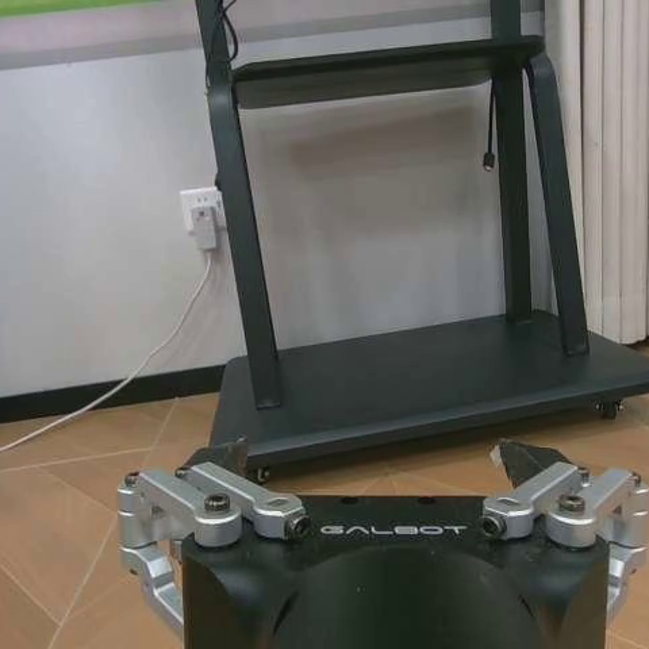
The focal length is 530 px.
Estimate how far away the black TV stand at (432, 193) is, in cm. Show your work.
Actual span ≈ 55.9 cm
Edges: (428, 46), (441, 433)
Span in pixels = √((441 − 428)² + (433 − 46)²) = 387 px
Depth = focal length × actual span ÷ span in pixels = 530 × 55.9 ÷ 387 = 76.6 cm
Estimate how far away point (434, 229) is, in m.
1.140
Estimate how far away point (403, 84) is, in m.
0.926
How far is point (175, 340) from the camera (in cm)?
114.3
